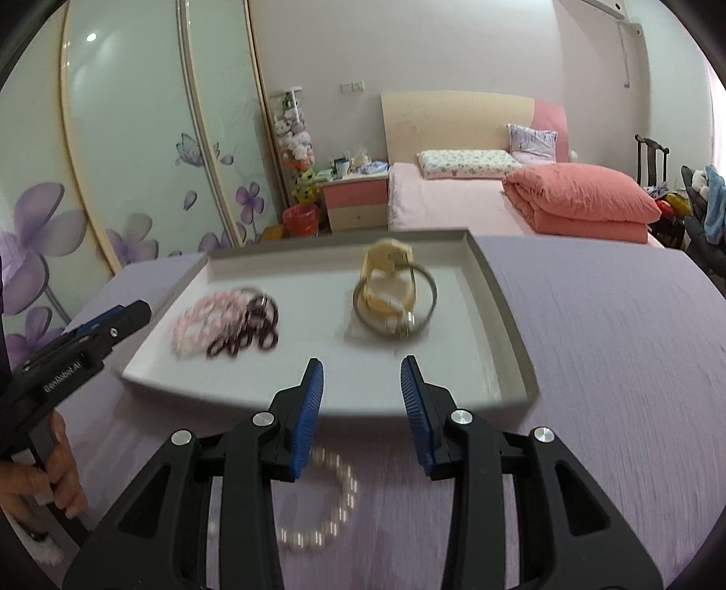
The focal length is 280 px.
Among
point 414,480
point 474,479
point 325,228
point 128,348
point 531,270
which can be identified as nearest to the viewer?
point 474,479

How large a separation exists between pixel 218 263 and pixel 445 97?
2.00m

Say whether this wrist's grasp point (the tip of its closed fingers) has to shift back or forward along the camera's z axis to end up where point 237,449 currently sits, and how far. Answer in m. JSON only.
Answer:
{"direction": "back", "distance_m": 0.068}

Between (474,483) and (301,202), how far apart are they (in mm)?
2160

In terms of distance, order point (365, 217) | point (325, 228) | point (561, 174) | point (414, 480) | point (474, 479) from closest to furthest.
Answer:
point (474, 479), point (414, 480), point (561, 174), point (365, 217), point (325, 228)

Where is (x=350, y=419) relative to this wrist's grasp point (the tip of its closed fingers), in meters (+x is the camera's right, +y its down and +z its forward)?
(-0.007, 0.027, 0.005)

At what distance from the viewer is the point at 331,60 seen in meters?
1.51

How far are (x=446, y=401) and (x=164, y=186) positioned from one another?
1360mm

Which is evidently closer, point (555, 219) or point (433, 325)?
point (433, 325)

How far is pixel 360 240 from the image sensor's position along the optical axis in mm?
301

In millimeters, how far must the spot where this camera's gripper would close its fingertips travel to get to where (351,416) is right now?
25

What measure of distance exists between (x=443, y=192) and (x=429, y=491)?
1445 millimetres

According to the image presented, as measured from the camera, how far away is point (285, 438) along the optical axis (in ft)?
0.23

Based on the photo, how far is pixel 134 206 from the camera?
787 mm

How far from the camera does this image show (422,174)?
64.19 inches

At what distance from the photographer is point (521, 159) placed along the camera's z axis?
1.52 meters

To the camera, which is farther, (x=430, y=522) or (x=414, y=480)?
(x=414, y=480)

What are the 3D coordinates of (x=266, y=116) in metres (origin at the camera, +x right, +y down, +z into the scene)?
(-0.737, -1.362, 1.743)

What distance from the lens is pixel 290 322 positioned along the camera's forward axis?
0.25 m

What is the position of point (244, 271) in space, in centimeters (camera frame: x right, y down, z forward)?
(-14.6, -2.9, 32.4)

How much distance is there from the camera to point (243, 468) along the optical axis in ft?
0.18

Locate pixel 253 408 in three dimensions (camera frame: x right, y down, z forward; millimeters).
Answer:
(-62, 64, 141)

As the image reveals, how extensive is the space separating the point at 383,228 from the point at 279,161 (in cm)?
101.0

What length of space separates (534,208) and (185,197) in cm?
157.9

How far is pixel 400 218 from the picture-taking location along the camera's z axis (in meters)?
1.16

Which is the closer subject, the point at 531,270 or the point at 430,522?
the point at 430,522

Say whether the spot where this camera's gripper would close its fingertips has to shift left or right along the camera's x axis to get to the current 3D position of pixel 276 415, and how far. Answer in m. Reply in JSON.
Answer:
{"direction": "left", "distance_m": 0.028}
